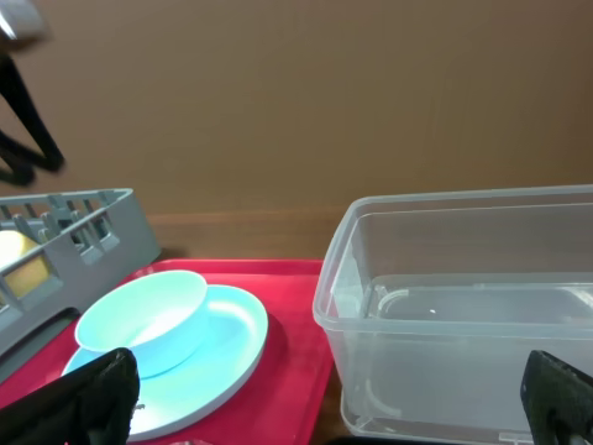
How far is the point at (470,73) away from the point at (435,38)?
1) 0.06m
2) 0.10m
1

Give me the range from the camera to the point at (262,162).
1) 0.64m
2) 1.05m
1

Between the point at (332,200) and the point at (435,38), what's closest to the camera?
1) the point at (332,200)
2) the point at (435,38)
2

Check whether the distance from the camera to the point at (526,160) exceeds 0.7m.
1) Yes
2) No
2

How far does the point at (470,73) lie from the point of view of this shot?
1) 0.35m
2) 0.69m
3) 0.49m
3

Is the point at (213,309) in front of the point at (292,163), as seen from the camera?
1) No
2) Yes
2

